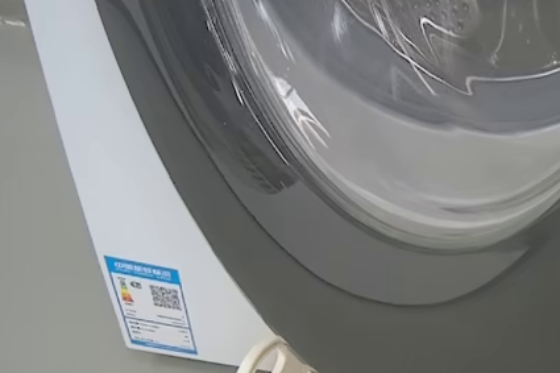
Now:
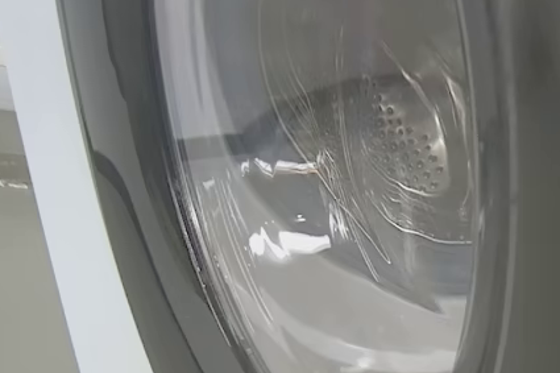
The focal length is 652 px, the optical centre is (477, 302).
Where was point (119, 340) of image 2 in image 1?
[118, 173]
